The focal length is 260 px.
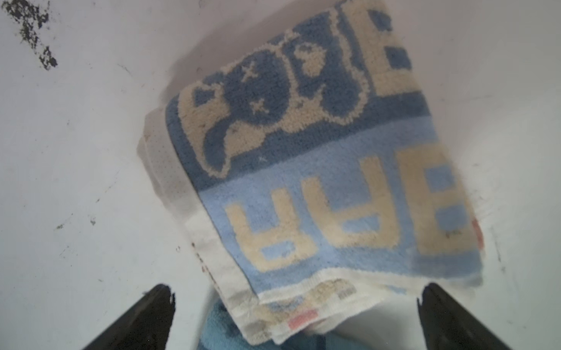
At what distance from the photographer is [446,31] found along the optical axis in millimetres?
114

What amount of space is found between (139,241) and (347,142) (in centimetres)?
15.8

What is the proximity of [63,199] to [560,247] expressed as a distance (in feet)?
0.996

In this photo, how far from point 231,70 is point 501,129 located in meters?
0.134

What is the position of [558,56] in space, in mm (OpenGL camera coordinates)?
(128, 51, -106)

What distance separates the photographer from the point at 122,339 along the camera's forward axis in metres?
0.077

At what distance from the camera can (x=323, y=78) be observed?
102 millimetres

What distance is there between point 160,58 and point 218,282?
0.402ft

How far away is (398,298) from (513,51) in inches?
5.38

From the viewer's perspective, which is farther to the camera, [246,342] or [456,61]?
[246,342]

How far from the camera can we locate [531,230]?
0.129m

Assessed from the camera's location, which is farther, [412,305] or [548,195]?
[412,305]

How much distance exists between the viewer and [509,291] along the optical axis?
140 millimetres

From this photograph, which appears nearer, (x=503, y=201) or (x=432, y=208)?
(x=432, y=208)

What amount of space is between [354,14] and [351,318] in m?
0.161

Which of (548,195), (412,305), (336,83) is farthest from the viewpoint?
(412,305)

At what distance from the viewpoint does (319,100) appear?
0.105 meters

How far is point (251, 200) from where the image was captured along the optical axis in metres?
0.126

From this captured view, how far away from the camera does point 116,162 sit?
0.175 metres

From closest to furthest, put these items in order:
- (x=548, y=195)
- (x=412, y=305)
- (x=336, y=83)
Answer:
(x=336, y=83), (x=548, y=195), (x=412, y=305)

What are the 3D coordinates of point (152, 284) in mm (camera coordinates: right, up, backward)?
(-89, -71, -195)

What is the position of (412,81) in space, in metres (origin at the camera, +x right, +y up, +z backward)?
(0.053, 0.035, -0.097)

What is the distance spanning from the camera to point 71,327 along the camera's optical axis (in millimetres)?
224
